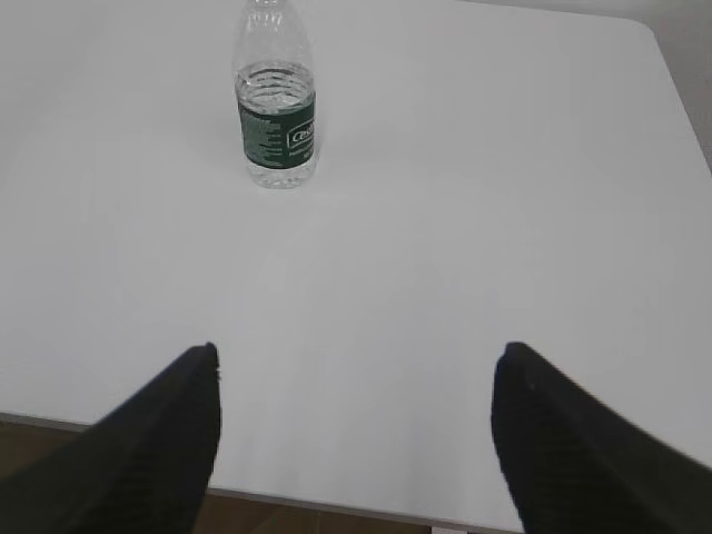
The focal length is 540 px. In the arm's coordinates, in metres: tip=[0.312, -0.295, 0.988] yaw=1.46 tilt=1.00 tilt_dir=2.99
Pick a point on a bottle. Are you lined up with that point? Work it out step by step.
Bottle: at (273, 77)
Where the gripper would land if lowered straight down: (320, 512)
Offset right in the image ≈ -0.041 m
Offset up in the image ≈ 0.269 m
Image right, in the arm's axes = (cos(yaw), sin(yaw)) = (cos(1.46), sin(1.46)) = (0.111, 0.994)
Image up, in the arm's axes = (-sin(yaw), cos(yaw)) = (-0.994, 0.111)
Move = offset right · image right + offset up · image up = -0.041 · (0.111, 0.994) + 0.269 · (-0.994, 0.111) = (-0.272, -0.011) m
New position = tip + move = (0.312, -0.295) + (-0.272, -0.011) = (0.040, -0.306) m
Distance to move = √((-0.272)² + (-0.011)²) = 0.272 m
Lined up (within 0.02 m)? 0.272 ≥ 0.02, so no
